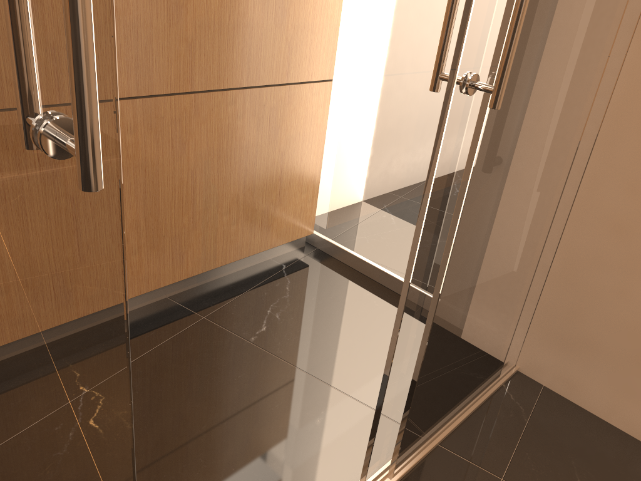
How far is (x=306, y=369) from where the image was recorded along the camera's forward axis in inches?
86.7

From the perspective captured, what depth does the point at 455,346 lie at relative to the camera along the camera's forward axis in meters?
1.69

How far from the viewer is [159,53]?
1961mm

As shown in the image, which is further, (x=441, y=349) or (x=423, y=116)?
(x=423, y=116)

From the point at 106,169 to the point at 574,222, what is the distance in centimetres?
182

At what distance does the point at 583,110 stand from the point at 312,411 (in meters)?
1.34

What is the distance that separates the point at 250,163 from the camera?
2.49m

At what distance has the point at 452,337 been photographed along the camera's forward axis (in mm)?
1647

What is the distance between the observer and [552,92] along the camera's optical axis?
145 cm

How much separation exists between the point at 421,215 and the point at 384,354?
119cm

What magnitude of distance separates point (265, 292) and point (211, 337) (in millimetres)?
427

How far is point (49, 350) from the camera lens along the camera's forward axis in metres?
0.69

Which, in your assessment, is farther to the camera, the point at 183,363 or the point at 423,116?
the point at 423,116

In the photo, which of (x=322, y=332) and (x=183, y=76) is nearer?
(x=183, y=76)

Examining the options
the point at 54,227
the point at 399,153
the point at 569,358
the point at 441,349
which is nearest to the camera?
the point at 54,227

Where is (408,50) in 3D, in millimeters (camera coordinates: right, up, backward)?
(380, 822, -2401)

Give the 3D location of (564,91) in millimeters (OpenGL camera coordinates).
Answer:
(663, 404, -1510)

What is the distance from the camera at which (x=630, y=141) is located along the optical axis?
184 cm

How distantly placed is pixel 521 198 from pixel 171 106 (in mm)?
1294

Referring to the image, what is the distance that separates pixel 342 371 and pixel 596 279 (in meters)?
1.01

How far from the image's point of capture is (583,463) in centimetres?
193

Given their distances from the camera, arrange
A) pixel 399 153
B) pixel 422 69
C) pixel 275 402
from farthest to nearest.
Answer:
pixel 399 153 → pixel 422 69 → pixel 275 402

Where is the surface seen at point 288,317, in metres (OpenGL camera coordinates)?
(-0.15, -0.35, -2.50)
